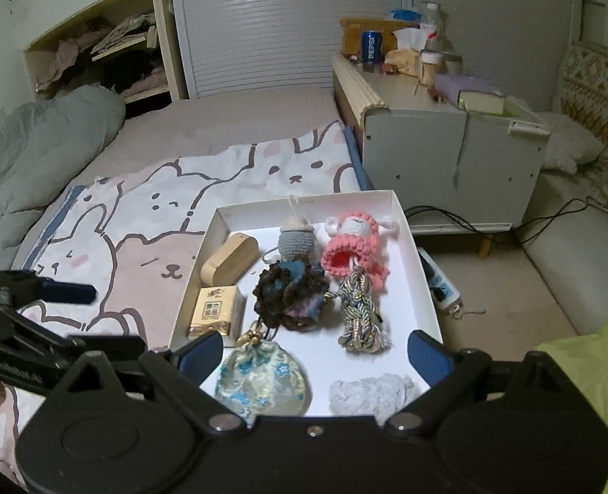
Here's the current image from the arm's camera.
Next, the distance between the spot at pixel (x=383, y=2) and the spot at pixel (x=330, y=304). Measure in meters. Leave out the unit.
1.180

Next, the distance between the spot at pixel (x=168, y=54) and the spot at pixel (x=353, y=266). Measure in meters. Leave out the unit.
1.201

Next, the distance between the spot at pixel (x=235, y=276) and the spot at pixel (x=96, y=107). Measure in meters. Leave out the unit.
1.108

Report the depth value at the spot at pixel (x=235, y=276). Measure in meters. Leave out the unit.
0.397

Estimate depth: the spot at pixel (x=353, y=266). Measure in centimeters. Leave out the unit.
34.6

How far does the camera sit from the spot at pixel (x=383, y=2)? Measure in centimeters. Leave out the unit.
88.2

